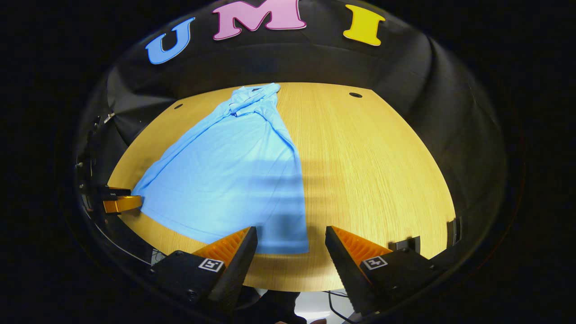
Range to the round wooden table at pixel <374, 171>? Measure in cm. -> 21.8
Range to the point at <257, 159>? Measure in cm. -> 24.4
Range to the point at <206, 164>? Measure in cm. -> 24.1
Range to the point at <404, 191>? Measure in cm. -> 18.6
Range to the point at <234, 120>? Measure in cm. -> 33.7
Range to the point at <344, 151>? Measure in cm. -> 25.1
